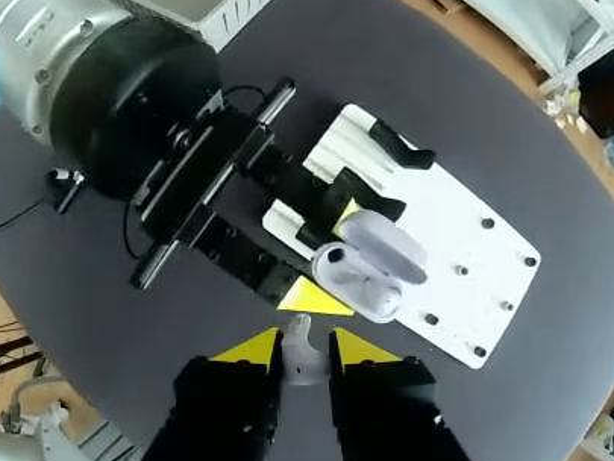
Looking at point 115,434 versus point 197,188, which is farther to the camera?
point 115,434

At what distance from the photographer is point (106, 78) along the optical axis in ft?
0.242

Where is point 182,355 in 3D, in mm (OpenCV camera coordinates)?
(-131, 132, 302)

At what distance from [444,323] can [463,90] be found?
0.273 metres

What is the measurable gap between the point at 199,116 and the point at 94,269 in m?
0.274

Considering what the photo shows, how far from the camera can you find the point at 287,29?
0.327 m

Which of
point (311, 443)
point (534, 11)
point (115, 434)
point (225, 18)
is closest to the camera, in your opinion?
point (225, 18)

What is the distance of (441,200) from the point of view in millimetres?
314

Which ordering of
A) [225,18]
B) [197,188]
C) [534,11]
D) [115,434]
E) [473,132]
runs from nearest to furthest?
[197,188] < [225,18] < [473,132] < [115,434] < [534,11]

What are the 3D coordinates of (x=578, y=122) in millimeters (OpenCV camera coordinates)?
(1355, -528, 1103)

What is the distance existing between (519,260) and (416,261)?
0.270 metres

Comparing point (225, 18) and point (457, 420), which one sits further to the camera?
point (457, 420)

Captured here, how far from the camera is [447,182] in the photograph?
0.315 metres

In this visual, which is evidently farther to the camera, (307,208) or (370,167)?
(370,167)

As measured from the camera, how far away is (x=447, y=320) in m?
0.309

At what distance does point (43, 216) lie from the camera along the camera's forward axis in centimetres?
30.3

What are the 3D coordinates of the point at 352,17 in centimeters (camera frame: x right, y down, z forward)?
(5.5, -26.3, 33.0)

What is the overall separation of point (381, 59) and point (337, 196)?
0.259 m

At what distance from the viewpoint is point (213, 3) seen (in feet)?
1.081

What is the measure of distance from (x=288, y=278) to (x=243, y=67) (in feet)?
0.903

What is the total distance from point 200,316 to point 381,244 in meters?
0.233

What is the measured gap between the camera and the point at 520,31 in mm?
974

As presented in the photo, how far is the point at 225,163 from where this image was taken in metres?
0.143
